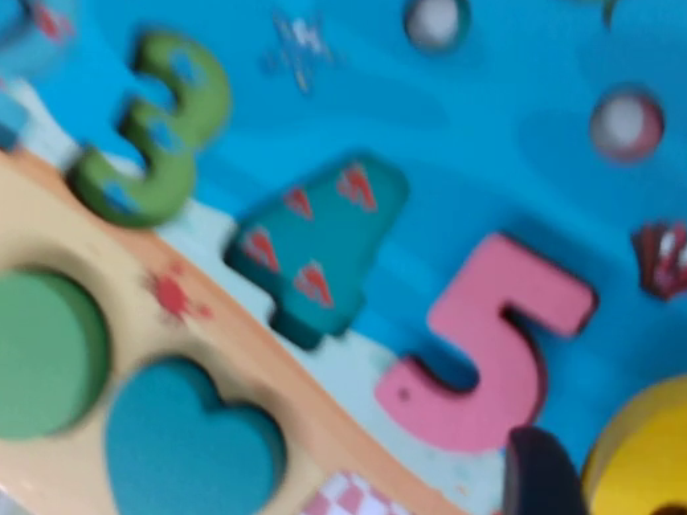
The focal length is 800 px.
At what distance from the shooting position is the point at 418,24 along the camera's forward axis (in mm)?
149

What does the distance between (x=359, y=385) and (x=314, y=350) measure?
11mm

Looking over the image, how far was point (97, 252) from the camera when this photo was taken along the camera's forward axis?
16.3 cm

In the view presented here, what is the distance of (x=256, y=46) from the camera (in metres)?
0.155

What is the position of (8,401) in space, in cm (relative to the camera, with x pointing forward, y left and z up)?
(16.2, 6.7, -2.9)

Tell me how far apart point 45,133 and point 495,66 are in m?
0.092

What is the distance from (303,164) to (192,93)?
27 mm

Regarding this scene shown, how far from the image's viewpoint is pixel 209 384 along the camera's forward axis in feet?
0.512

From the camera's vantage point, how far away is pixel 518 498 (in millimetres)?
89

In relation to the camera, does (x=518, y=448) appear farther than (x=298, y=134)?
No

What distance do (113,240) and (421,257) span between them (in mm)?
63

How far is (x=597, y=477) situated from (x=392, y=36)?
8.6 centimetres

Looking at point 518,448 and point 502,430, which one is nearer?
point 518,448

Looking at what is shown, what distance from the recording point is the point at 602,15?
0.141 m

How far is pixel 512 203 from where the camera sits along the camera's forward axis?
0.474ft

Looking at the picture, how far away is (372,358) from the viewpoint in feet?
0.493

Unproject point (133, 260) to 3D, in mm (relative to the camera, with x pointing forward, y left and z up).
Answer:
(161, 42, -1)

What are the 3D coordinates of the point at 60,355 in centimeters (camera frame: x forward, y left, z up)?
(15.8, 5.6, -1.9)

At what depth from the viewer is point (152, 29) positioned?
161 mm

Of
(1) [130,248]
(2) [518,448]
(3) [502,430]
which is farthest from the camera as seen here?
(1) [130,248]

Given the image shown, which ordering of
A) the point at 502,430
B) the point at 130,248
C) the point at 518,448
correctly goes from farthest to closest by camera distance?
the point at 130,248 → the point at 502,430 → the point at 518,448

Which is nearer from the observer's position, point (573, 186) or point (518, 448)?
point (518, 448)
